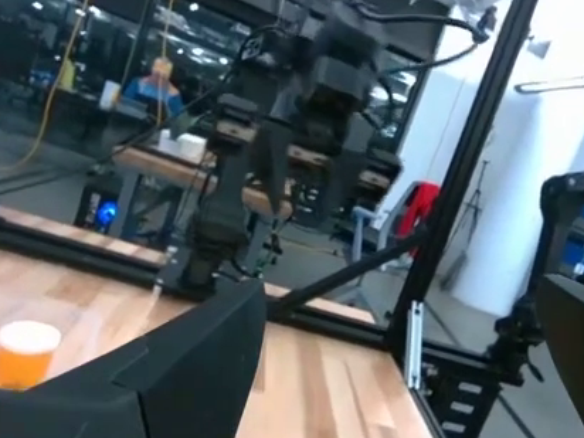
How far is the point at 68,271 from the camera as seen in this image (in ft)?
2.473

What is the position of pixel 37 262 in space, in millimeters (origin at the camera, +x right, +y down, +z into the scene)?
(-379, 66, 752)

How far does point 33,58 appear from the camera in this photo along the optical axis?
4076mm

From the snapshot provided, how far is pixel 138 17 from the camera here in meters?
4.165

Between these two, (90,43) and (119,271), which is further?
(90,43)

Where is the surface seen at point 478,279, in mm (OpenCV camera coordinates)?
(1935, 634, 4548)

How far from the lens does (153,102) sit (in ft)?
13.133

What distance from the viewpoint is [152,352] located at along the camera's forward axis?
7.2 centimetres

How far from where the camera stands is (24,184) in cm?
356.5

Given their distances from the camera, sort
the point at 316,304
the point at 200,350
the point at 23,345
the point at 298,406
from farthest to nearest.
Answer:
the point at 316,304
the point at 298,406
the point at 23,345
the point at 200,350

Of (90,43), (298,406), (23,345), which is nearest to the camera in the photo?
(23,345)

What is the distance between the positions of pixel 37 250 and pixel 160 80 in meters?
3.466

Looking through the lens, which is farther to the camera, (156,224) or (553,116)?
(553,116)

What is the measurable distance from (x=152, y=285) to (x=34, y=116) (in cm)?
400.8

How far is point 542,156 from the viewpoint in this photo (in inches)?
164.47

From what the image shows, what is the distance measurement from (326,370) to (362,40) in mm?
481

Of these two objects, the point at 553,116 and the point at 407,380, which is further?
the point at 553,116

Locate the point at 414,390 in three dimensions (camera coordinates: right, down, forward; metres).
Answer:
(0.198, 0.277, 0.720)

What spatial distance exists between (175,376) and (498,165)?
194.57 inches

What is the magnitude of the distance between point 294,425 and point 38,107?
4352 millimetres

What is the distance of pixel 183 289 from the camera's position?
2.550ft

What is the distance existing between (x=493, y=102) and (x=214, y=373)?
80.0 cm

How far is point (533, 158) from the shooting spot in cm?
423.4
